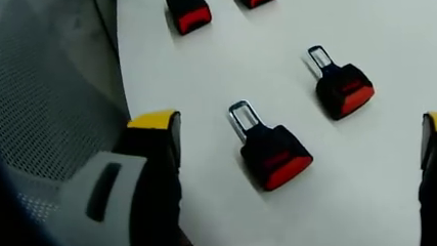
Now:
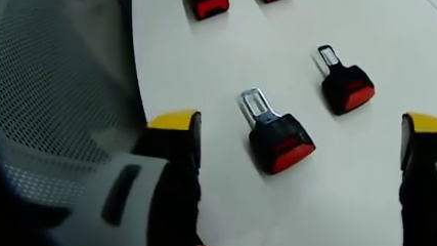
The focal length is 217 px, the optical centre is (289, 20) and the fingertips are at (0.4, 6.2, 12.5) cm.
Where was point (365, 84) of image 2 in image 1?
[363, 84]
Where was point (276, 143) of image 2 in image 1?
[270, 157]
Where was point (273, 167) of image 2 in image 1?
[269, 183]
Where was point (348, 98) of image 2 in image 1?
[344, 101]
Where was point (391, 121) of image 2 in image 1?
[395, 121]
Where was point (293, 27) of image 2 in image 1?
[280, 30]
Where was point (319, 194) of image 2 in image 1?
[322, 206]
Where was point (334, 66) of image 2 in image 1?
[326, 67]
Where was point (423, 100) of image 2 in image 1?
[428, 93]
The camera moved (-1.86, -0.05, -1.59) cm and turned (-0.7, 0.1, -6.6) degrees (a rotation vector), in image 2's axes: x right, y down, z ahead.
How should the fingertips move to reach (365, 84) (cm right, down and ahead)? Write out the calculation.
In image 1: (363, 84)
Lens distortion: too large to triangulate
Depth by eye ≈ 22.6 cm
Right of the camera ≈ 8.5 cm
Down from the camera ≈ 7.2 cm
From the fingertips = (right, down, depth) - fingertips = (8.5, 7.2, 22.6) - (0.4, 6.2, 12.5) = (8.1, 1.0, 10.1) cm
If I closed now, would that point be between the fingertips? no
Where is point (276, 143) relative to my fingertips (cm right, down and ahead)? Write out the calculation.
In image 1: (270, 157)
Lens distortion: too large to triangulate
Depth by eye ≈ 16.7 cm
Right of the camera ≈ -1.1 cm
Down from the camera ≈ 10.7 cm
From the fingertips = (right, down, depth) - fingertips = (-1.1, 10.7, 16.7) - (0.4, 6.2, 12.5) = (-1.5, 4.5, 4.2) cm
If I closed now, would that point be between the fingertips? no
